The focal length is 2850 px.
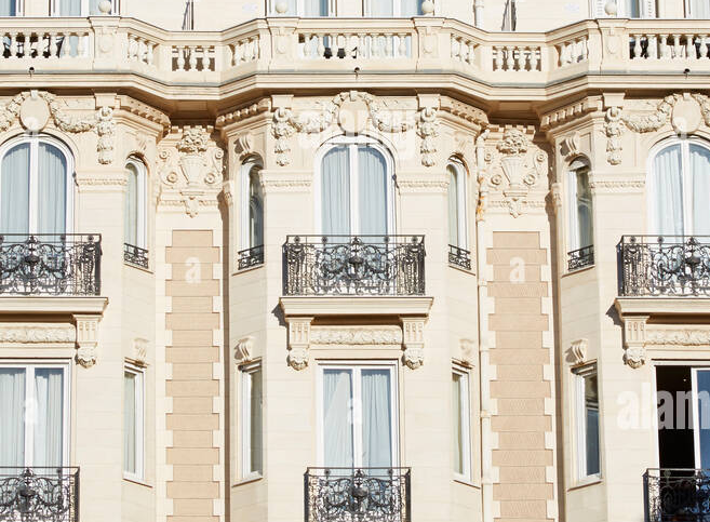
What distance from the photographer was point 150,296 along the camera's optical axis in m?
49.6

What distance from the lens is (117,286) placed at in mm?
48846

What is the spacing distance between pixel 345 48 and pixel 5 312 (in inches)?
300

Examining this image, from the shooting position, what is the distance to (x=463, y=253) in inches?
1962

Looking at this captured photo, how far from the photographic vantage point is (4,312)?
48.2 metres

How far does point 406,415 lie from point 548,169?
577 cm

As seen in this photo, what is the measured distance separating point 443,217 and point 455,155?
1500 millimetres

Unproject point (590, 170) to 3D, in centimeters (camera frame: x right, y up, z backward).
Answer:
(413, 159, -4991)

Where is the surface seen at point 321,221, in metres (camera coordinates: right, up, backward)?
(-0.58, 0.69, -49.22)

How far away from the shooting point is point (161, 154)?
5059 cm

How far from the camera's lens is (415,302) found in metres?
48.3

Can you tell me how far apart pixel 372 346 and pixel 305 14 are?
24.5 feet

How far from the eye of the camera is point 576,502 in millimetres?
48130

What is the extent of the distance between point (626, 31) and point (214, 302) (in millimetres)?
8726

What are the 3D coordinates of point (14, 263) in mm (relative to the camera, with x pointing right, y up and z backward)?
(-5801, -37, -48586)

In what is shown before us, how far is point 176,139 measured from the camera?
5074 centimetres

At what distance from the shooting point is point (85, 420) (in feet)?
157

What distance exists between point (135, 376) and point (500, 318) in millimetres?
6440
